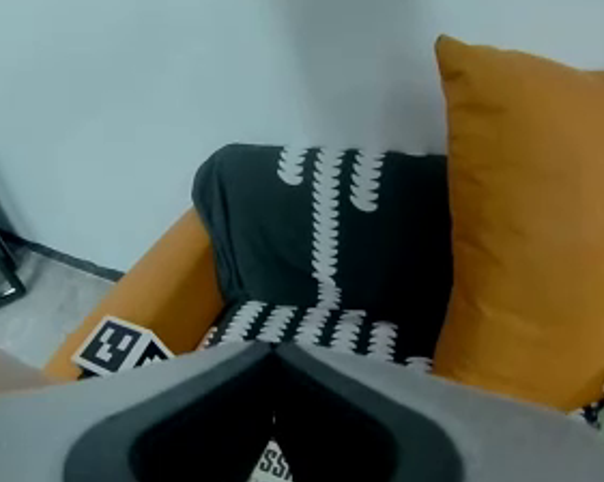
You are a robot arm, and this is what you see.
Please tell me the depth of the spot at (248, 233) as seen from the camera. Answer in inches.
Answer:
23.1
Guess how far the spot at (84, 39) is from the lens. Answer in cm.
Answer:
49.1
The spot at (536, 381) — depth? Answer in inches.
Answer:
14.1
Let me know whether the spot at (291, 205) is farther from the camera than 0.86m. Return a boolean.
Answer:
False
